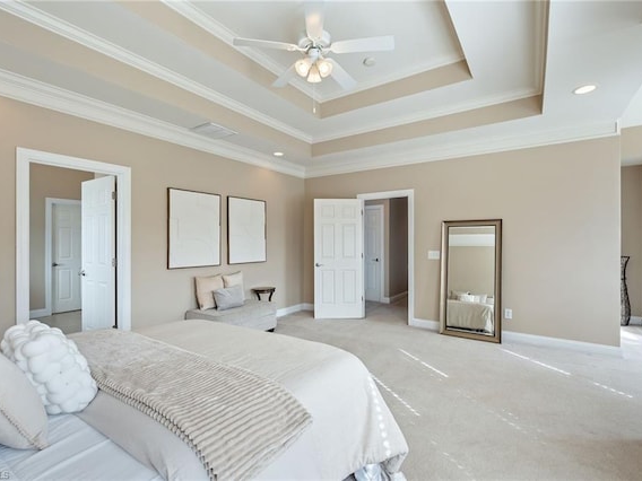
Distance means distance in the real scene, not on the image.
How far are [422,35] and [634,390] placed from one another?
11.9 ft

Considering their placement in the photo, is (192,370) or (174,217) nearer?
(192,370)

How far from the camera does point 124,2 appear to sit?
214 centimetres

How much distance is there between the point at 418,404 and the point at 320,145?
12.5ft

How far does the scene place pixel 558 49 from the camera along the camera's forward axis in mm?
2222

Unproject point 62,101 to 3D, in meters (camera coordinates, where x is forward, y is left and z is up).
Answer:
(2.91, 2.39, 1.29)

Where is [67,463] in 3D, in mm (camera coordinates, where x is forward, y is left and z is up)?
(996, 806, -708)

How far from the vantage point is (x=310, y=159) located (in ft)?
17.0

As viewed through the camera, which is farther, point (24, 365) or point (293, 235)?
point (293, 235)

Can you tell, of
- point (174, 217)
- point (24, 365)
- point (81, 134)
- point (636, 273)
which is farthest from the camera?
point (636, 273)

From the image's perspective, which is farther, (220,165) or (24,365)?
(220,165)

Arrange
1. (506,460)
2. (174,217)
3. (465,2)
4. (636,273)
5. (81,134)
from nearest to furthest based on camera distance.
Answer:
(506,460), (465,2), (81,134), (174,217), (636,273)

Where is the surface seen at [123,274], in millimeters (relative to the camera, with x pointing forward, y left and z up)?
(3413, 2146, -375)

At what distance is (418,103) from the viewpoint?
3706mm

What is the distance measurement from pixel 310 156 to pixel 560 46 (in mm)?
3389

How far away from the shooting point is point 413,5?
99.3 inches

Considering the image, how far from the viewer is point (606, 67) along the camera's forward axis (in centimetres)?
244

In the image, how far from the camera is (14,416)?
1018mm

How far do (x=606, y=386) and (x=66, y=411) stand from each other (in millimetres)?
3889

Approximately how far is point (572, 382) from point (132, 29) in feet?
15.5

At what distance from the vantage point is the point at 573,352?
11.8ft

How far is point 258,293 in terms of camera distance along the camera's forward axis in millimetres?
4800

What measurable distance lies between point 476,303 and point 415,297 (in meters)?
0.85
